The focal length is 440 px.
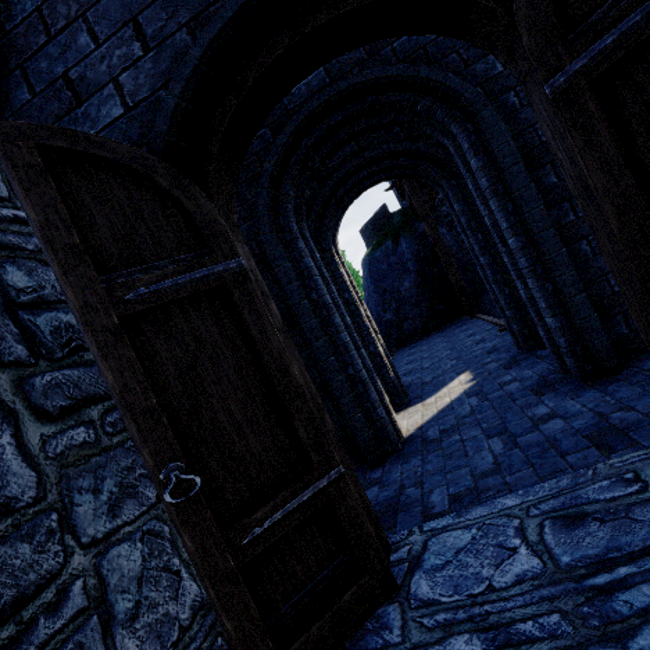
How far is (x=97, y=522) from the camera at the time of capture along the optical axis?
75.6 inches

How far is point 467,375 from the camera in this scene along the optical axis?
6.26m

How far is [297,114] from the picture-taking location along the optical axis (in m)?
4.13

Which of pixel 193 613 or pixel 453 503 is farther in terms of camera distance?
pixel 453 503

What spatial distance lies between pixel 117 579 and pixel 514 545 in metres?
1.84

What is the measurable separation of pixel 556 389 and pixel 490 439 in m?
0.94

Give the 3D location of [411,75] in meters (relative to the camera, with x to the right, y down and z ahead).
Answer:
(0.74, -2.12, 3.91)

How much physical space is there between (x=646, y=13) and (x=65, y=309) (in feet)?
9.03

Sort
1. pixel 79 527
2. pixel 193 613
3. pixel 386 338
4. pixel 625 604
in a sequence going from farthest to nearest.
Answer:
pixel 386 338, pixel 193 613, pixel 79 527, pixel 625 604

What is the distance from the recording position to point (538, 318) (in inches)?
171

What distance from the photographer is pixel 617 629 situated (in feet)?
4.77

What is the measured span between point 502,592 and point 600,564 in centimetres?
40

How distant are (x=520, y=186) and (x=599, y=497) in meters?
2.57

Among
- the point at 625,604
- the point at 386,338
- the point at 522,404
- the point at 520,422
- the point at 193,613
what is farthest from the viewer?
the point at 386,338

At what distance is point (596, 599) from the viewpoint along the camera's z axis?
1612 mm

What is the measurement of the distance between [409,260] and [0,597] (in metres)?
14.6

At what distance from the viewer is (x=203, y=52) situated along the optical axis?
6.94ft

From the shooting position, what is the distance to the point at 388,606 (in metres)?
2.09

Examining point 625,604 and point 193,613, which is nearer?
point 625,604

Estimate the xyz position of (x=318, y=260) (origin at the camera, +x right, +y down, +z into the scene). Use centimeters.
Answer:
(-7, -68, 477)

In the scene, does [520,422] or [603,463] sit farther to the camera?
[520,422]

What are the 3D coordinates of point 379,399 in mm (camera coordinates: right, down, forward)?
(582, 799, 4699)

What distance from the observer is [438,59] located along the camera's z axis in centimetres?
412
